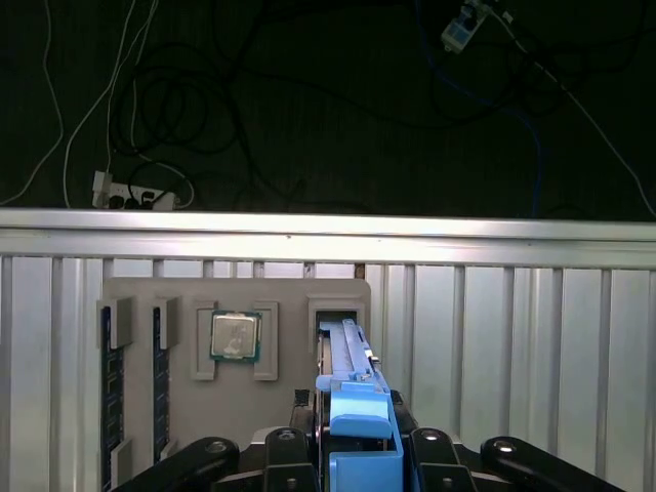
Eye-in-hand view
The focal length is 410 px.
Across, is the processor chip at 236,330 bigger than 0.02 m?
yes
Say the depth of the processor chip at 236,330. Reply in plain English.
The camera sees the processor chip at 236,330 at a depth of 300 mm.
